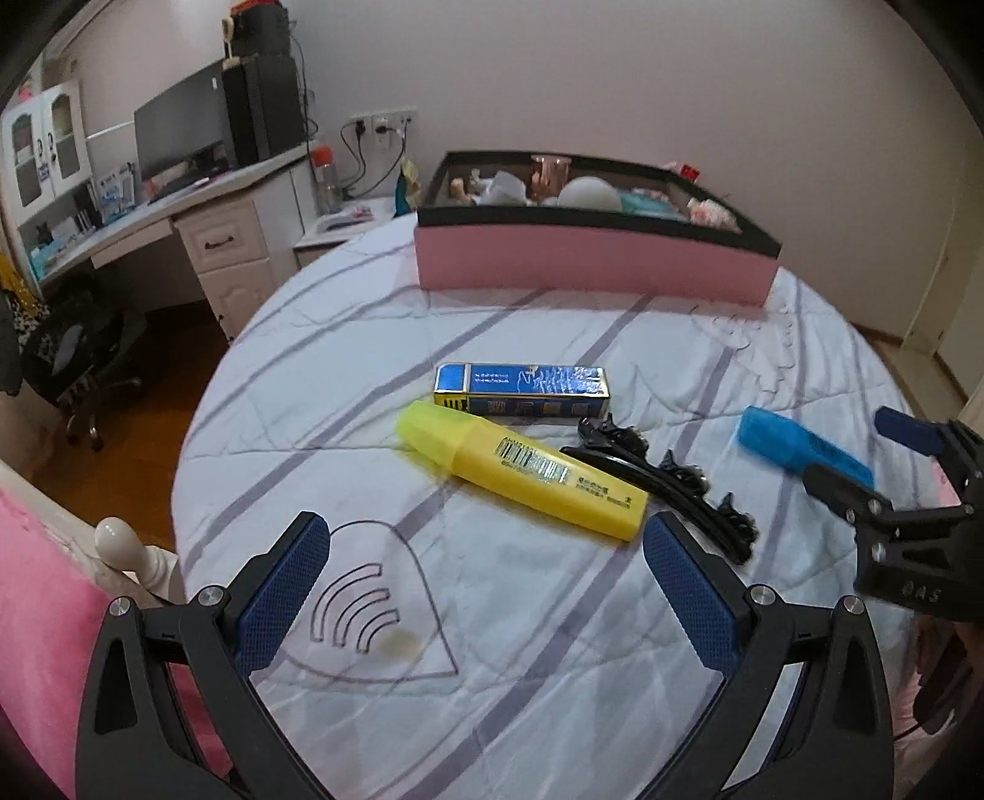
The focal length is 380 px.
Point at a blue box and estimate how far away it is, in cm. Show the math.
Position in the image: (523, 391)
Edges: (433, 390), (609, 396)
Span in pixels = sqrt((609 - 433)**2 + (396 - 390)**2) = 176 px
Physical span ~ 7.8 cm
Distance from the camera = focal length * physical span / span in pixels = 380 * 7.8 / 176 = 16.8 cm
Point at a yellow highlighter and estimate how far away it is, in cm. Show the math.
Position in the image: (523, 471)
Edges: (508, 500), (532, 439)
Span in pixels = sqrt((532 - 508)**2 + (500 - 439)**2) = 66 px
Physical span ~ 2.5 cm
Distance from the camera = focal length * physical span / span in pixels = 380 * 2.5 / 66 = 14.4 cm
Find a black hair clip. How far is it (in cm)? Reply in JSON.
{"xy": [668, 477], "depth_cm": 13.6}
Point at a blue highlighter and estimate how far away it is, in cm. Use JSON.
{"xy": [800, 446], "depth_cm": 13.7}
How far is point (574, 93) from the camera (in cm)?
94.5
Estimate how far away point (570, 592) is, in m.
0.12
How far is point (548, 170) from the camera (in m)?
0.34
